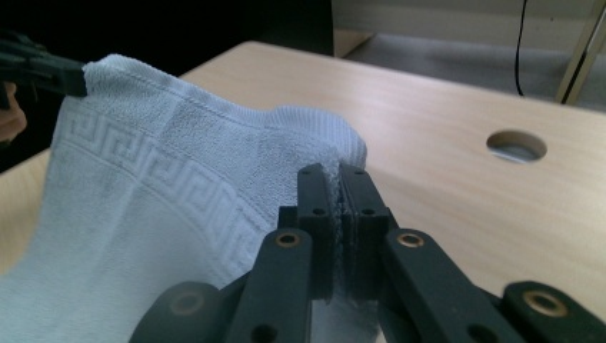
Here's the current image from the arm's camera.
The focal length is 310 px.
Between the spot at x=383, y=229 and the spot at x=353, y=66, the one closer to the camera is the spot at x=383, y=229.
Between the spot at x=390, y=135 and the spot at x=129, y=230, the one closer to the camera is the spot at x=129, y=230.
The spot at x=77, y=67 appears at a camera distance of 25.3 cm.
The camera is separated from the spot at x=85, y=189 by 26.6 cm.
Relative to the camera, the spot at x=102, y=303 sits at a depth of 24.4 cm.
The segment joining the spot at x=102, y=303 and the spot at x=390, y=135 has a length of 31.4 cm.
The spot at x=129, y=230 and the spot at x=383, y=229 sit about 23.4 cm from each other.
